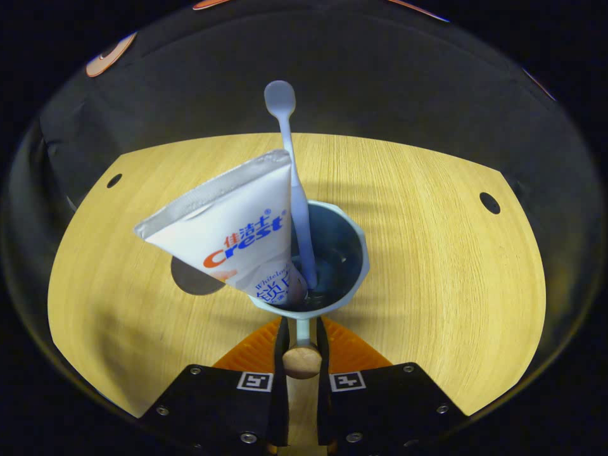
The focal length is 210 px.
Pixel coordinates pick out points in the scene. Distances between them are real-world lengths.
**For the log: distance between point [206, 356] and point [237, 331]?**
50 millimeters

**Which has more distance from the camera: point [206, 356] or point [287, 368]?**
point [206, 356]

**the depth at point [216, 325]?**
174 millimeters

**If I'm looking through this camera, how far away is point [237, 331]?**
171 millimeters

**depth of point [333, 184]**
281 millimeters

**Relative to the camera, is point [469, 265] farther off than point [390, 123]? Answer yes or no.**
no

